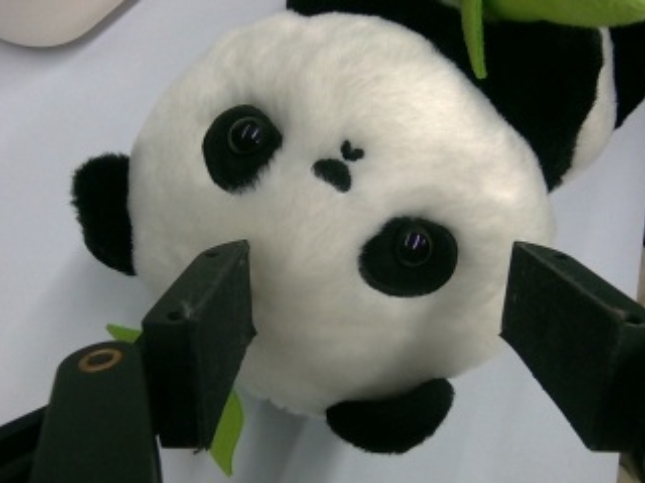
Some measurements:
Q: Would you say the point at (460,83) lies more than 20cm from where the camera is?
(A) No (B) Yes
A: A
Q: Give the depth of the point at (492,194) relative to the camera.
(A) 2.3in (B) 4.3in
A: B
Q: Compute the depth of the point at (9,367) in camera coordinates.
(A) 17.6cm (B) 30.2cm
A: A
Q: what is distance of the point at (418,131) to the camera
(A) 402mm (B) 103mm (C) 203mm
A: B
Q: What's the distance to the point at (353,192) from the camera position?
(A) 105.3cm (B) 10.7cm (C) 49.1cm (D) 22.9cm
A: B
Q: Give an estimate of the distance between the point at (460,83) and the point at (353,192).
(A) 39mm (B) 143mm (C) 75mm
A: A
